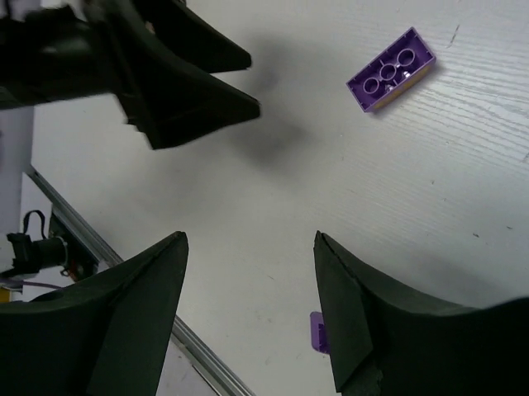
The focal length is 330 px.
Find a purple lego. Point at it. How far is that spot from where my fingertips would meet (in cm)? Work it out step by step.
Where the fingertips would meet: pixel (251, 239), depth ≈ 14.9 cm
Purple lego: pixel (407, 61), depth ≈ 25.3 cm
Forward = object depth − fingertip depth = 25.3 − 14.9 = 10.4 cm
Right of the fingertips ≈ 11.9 cm
Down from the fingertips ≈ -12.8 cm
Total distance = √(forward² + right² + down²) = √(10.4² + 11.9² + (-12.8)²) = 20.3 cm
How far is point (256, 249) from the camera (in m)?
0.383
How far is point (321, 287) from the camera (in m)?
0.133
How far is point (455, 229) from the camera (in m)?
0.256
